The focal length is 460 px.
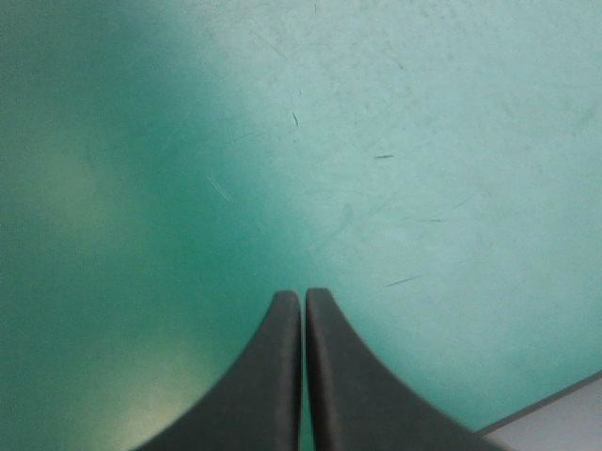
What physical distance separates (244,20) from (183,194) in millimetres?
101

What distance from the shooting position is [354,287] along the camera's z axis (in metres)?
0.211

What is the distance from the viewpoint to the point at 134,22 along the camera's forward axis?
255mm

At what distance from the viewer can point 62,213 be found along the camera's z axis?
0.749 ft

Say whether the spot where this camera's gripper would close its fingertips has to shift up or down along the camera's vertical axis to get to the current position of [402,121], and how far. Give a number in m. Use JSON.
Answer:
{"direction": "up", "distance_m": 0.072}

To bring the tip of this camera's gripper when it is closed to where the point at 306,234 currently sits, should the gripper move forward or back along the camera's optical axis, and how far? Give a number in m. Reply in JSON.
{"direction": "forward", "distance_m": 0.099}

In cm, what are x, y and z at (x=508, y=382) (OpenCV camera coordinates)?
(8.8, 7.5, 19.5)

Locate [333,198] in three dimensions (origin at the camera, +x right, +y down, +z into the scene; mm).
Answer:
(17, -2, 222)

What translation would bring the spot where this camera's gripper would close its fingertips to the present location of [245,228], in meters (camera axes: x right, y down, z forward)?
(-0.026, -0.019, 0.101)

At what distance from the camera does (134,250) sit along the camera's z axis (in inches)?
8.72

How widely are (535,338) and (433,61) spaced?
13.9 cm

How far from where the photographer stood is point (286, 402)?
0.070 m

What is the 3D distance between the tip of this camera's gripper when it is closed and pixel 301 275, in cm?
9.4

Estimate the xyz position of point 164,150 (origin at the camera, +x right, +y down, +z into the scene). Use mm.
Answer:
(-67, -26, 234)

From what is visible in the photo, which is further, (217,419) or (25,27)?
(25,27)

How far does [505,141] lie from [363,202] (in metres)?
0.074

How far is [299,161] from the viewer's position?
229 millimetres

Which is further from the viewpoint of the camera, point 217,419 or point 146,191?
point 146,191

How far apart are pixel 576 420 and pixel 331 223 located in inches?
4.99

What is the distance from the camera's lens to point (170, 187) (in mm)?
229

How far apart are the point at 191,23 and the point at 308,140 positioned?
9.4cm

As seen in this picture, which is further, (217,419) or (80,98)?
(80,98)

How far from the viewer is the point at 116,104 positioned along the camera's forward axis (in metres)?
0.242

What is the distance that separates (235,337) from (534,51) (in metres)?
0.202

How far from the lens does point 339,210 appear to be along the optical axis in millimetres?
221
